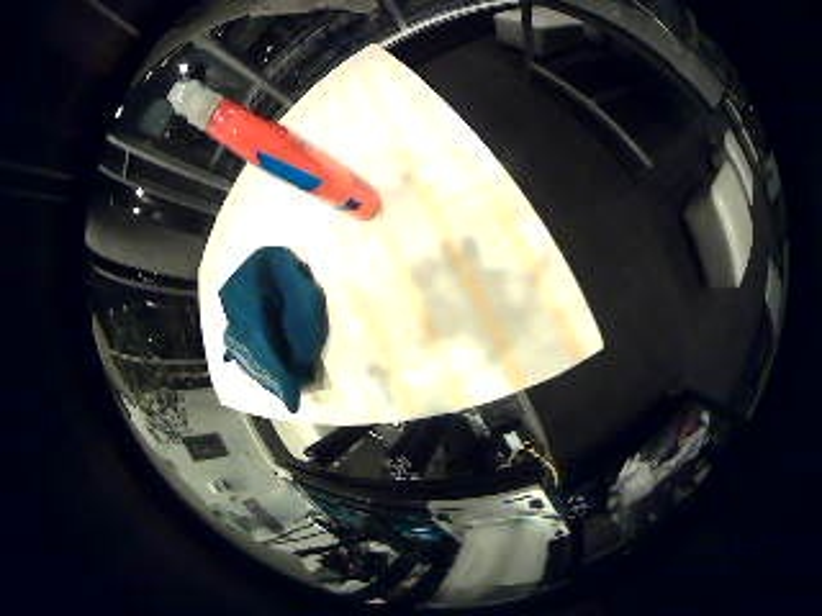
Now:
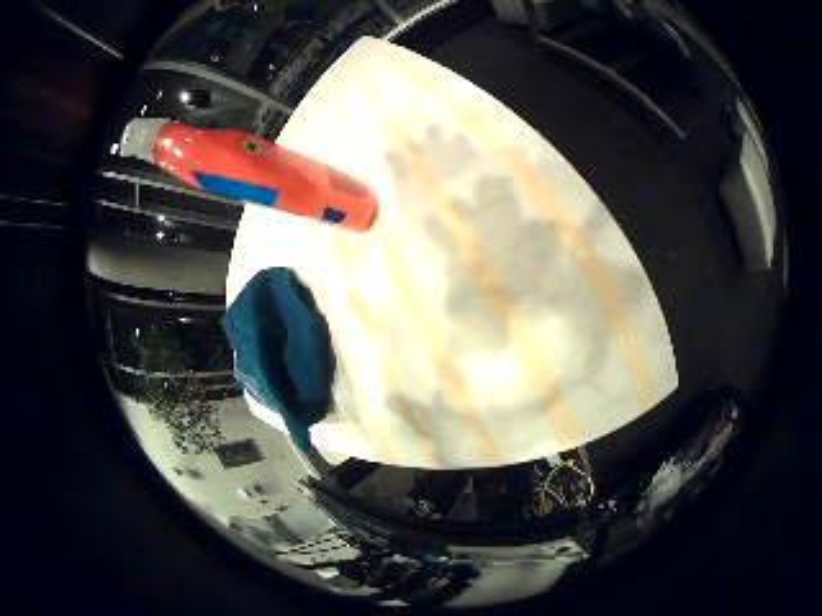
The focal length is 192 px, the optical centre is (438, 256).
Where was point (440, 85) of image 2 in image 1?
[441, 111]
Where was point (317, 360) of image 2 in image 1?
[313, 332]
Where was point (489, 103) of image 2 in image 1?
[477, 135]
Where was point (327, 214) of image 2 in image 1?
[349, 203]
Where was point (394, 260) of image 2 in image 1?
[392, 246]
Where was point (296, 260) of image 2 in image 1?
[298, 240]
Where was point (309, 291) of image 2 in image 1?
[309, 270]
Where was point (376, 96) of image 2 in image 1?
[384, 107]
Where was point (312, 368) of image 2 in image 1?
[308, 338]
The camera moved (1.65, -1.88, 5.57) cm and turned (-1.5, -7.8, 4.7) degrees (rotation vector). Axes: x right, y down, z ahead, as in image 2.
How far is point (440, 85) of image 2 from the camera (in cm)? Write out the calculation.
Match in image 1: (441, 111)
Lens distortion: too large to triangulate
Depth by eye ≈ 18.2 cm
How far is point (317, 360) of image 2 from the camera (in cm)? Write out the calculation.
Match in image 1: (313, 332)
Lens distortion: too large to triangulate
Depth by eye ≈ 18.8 cm
